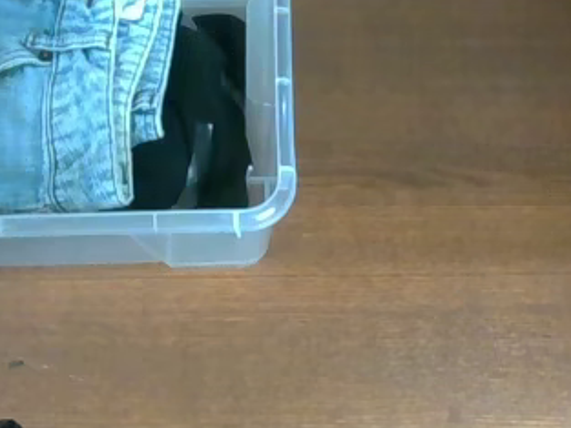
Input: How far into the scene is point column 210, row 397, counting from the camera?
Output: 16.1 in.
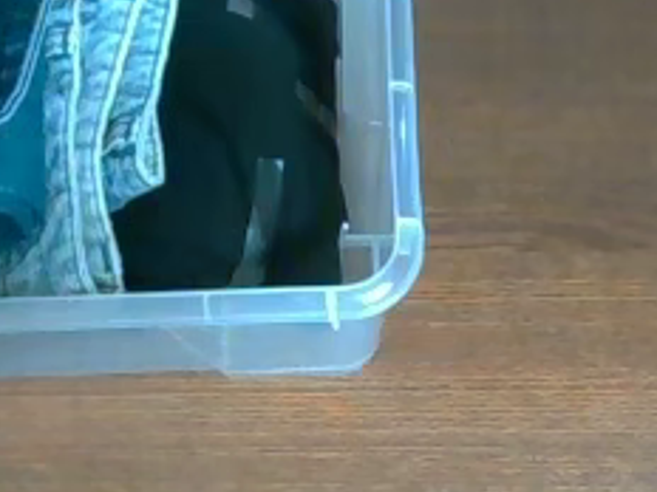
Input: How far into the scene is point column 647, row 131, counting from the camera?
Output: 19.1 in.
